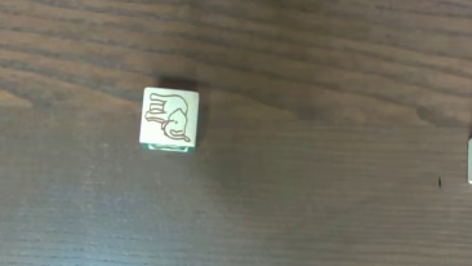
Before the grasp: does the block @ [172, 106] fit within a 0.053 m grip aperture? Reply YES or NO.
YES
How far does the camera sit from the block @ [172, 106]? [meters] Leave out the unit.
0.226
